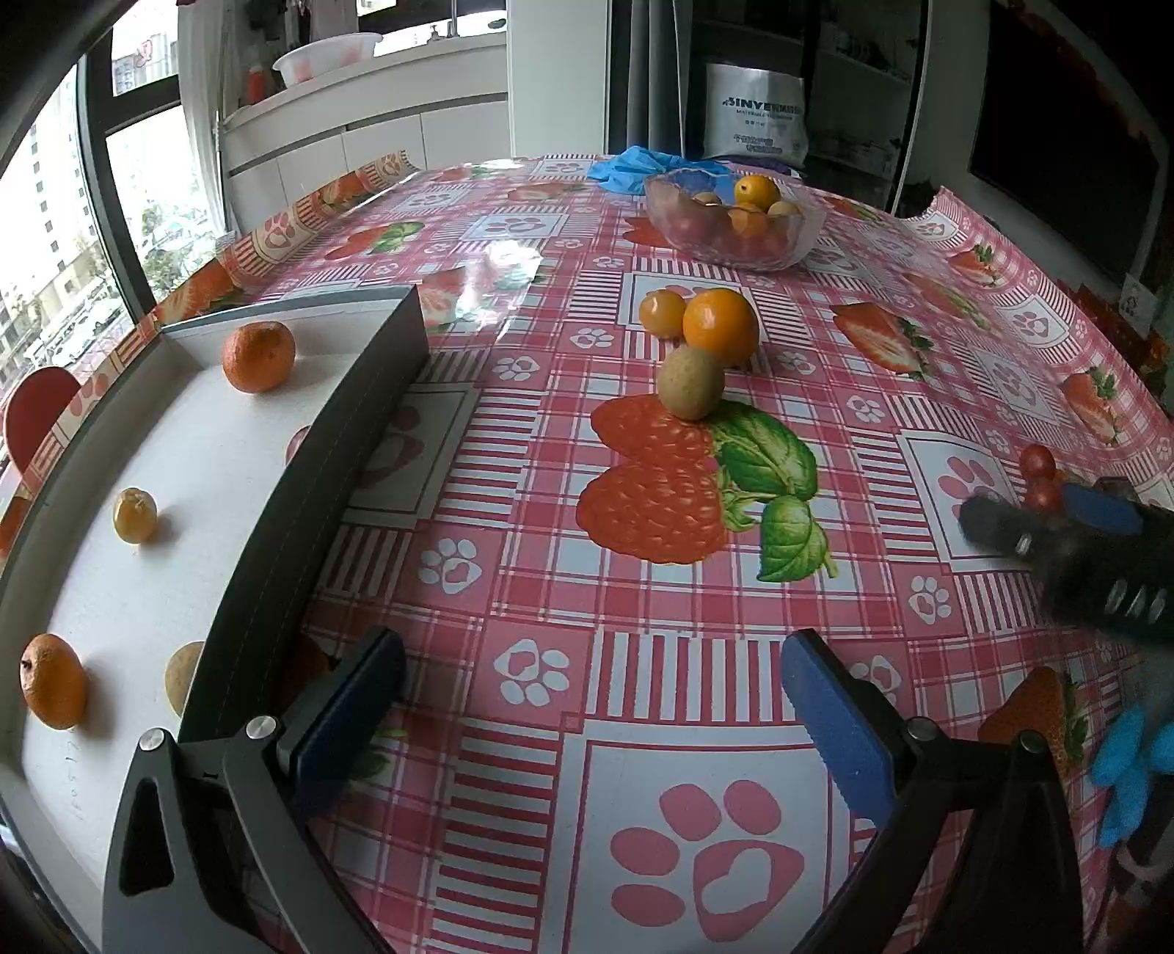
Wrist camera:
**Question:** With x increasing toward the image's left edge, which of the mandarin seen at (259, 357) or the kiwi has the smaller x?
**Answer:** the kiwi

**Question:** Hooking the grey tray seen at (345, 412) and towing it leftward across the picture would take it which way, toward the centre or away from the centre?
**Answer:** away from the centre

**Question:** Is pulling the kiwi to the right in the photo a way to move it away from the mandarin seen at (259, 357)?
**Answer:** yes

